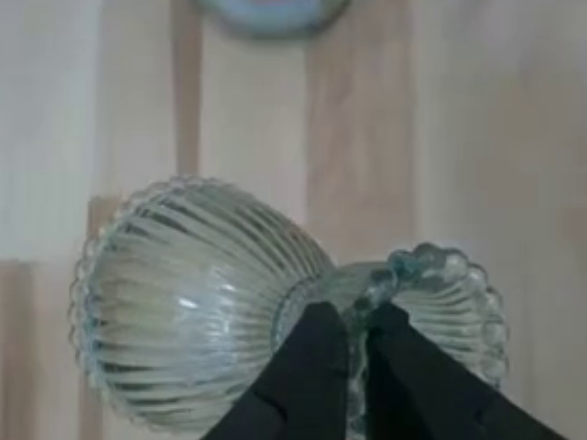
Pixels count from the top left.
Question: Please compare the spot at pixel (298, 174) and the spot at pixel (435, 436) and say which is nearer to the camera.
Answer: spot at pixel (435, 436)

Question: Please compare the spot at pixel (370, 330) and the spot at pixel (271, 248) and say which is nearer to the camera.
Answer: spot at pixel (370, 330)

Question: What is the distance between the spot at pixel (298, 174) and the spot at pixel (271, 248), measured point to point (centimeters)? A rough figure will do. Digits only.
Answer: 15

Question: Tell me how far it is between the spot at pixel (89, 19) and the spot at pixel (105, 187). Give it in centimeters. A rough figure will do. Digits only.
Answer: 7

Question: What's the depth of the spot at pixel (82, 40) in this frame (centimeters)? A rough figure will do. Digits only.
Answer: 29

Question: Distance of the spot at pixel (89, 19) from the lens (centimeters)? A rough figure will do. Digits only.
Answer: 29

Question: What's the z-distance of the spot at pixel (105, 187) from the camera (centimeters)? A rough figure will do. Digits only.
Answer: 28

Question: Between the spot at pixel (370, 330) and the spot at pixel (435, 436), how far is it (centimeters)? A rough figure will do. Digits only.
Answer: 3

